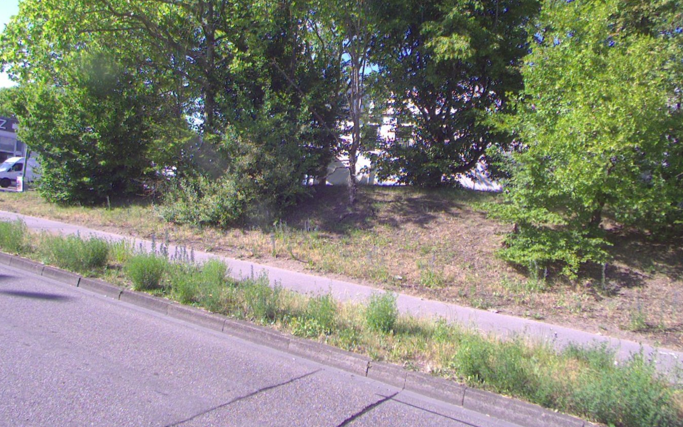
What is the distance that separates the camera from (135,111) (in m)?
16.3

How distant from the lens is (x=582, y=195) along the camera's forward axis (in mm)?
9775

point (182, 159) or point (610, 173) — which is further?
point (182, 159)

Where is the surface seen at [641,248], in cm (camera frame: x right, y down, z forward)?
(621, 71, 1070)

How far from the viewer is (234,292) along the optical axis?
7386 millimetres

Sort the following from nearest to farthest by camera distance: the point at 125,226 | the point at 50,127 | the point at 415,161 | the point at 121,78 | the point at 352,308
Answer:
the point at 352,308 → the point at 125,226 → the point at 415,161 → the point at 50,127 → the point at 121,78

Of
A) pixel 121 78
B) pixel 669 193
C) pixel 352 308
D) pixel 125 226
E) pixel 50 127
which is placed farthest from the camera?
pixel 121 78

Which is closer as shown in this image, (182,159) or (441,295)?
(441,295)

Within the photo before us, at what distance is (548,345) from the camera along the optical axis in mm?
6123

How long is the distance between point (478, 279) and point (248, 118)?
8.51 m

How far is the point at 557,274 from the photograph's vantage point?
10.1 m

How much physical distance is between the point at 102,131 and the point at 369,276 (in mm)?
10291

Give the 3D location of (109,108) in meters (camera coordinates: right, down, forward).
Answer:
(-7.76, -3.37, 16.48)

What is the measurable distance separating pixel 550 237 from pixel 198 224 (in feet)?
27.5

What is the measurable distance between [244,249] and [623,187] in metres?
8.25

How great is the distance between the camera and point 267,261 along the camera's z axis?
11.3 meters

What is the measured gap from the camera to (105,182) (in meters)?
16.9

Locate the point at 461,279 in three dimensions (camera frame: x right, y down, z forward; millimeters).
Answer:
(2385, 1273, 10133)

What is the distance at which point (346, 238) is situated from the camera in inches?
492

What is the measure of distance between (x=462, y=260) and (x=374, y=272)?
2.03m

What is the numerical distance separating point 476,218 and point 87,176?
12744mm

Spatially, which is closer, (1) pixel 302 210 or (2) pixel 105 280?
(2) pixel 105 280

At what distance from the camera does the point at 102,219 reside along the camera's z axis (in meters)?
14.6
